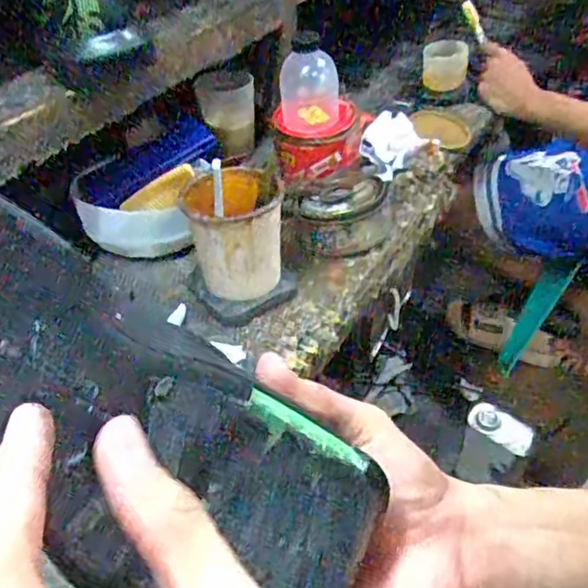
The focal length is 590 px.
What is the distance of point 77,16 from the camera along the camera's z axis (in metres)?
0.46

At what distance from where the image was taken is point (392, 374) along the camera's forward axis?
1248 millimetres

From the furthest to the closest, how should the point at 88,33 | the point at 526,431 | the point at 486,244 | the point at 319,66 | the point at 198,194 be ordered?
the point at 486,244, the point at 526,431, the point at 319,66, the point at 198,194, the point at 88,33

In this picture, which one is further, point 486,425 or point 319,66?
point 486,425

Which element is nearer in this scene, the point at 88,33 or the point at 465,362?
the point at 88,33

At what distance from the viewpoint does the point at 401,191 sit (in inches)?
27.36

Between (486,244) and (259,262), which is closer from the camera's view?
(259,262)

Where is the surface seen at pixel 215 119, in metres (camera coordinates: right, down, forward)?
(-0.101, -0.224, 0.754)

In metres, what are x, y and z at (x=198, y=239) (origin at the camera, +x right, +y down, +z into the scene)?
(-0.087, -0.049, 0.532)

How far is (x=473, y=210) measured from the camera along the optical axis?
1058 mm

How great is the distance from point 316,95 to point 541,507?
0.51 m

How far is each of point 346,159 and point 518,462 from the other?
60.7 centimetres

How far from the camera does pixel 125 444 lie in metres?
0.17

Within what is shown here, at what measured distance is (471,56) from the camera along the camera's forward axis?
920 millimetres

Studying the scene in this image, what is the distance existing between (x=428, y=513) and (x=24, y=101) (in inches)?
17.16

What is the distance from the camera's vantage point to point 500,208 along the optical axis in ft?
3.43

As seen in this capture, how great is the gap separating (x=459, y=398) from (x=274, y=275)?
32.66 inches

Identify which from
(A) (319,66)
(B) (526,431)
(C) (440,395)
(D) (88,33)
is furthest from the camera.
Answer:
(C) (440,395)

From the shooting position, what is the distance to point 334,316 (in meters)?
0.57

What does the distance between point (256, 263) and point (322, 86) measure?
0.817 feet

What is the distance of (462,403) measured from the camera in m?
1.25

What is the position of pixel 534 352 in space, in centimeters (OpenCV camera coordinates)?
(52.3, 12.7, 128.0)

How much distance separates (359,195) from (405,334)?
70.9 centimetres
